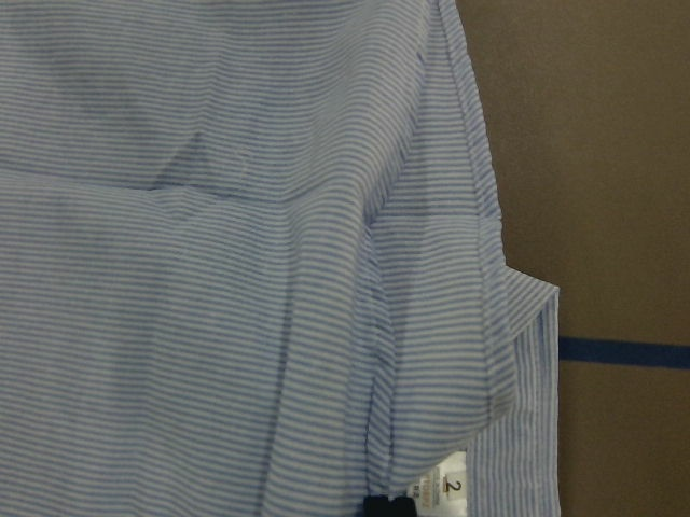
1. distance from camera to pixel (268, 35), in millimeters?
Maybe 218 mm.
2. Find the distance between pixel (498, 250) and the camera. Measure in millimeters.
It's 172 mm away.
3. How far away from the viewer does pixel (672, 233) sit, in millimeters?
Its depth is about 211 mm.
4. the depth at pixel (643, 486), in millimeters?
The camera is 198 mm from pixel (643, 486).
5. i need the depth for pixel (154, 479)
Measure in millimeters.
Somewhere near 187 mm.
